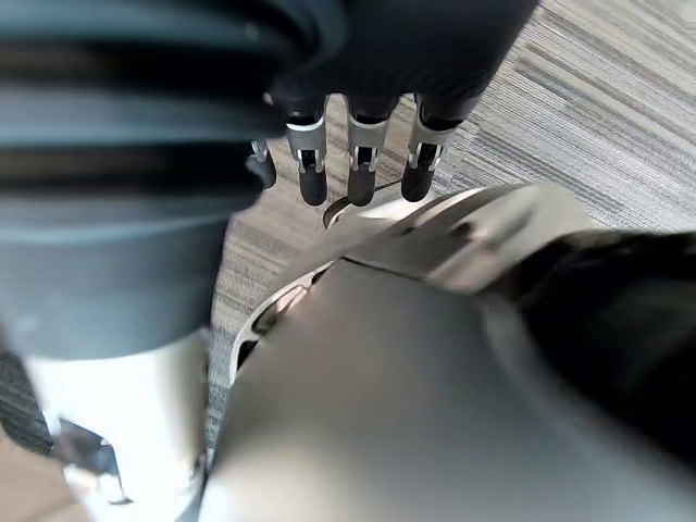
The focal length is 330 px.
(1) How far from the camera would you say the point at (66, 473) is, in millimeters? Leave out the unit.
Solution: 76
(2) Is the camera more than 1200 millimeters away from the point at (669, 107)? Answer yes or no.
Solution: no
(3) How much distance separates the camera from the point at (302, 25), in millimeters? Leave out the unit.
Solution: 54
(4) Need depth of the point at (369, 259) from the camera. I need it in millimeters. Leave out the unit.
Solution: 138
